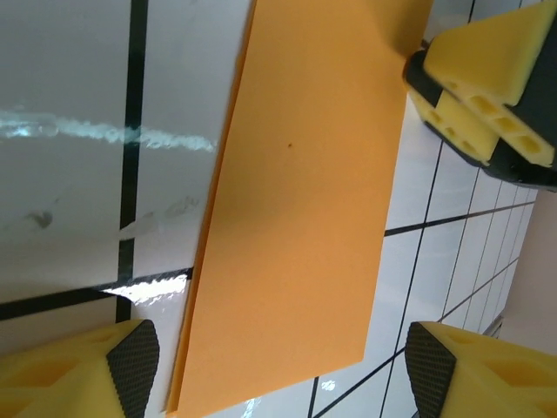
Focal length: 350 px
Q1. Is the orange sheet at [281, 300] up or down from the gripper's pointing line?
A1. down

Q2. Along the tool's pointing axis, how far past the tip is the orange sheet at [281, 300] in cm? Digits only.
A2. 3.9

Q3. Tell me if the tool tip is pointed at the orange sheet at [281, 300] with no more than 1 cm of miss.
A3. no

